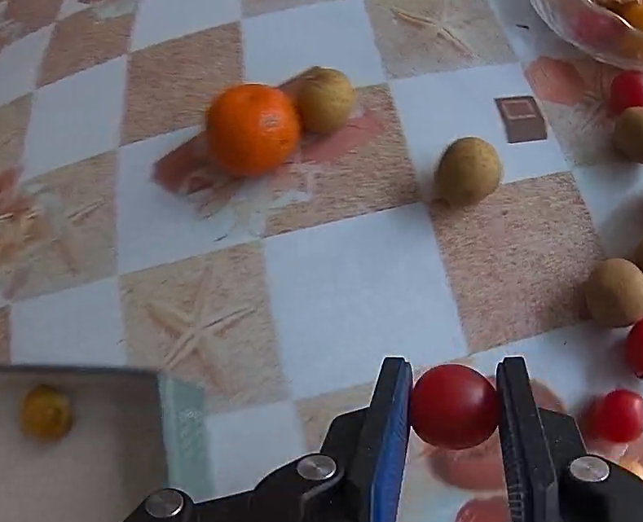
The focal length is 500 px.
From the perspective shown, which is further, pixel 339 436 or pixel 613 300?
pixel 613 300

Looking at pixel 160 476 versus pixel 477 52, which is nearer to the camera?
pixel 160 476

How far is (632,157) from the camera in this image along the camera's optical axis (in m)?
0.182

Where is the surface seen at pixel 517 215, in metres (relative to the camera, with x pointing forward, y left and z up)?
(0.187, -0.077, 0.018)

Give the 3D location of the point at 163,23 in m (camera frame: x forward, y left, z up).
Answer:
(0.252, 0.096, 0.129)

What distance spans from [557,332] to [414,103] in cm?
11.5

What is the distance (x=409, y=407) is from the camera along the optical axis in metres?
0.112

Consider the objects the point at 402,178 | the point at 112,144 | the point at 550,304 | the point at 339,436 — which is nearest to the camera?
the point at 339,436

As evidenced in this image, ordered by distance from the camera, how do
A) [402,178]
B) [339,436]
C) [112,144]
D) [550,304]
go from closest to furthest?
[339,436] < [550,304] < [402,178] < [112,144]

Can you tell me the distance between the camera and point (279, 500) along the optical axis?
0.075 metres

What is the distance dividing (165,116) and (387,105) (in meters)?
0.106

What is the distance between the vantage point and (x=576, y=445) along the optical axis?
8.0 cm

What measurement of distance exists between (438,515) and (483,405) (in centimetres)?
7.3

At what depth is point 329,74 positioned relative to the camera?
19.5 centimetres

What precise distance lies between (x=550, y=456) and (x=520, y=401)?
1.8cm

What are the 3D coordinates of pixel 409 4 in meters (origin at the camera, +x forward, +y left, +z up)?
(0.235, -0.040, 0.133)

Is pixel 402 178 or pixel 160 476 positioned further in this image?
pixel 402 178

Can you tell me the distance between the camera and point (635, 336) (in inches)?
5.91

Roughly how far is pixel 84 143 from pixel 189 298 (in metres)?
0.105

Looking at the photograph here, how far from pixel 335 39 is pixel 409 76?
0.144 feet

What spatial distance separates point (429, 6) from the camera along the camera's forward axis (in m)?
0.233

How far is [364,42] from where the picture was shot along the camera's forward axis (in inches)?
8.98

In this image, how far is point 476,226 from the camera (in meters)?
0.188
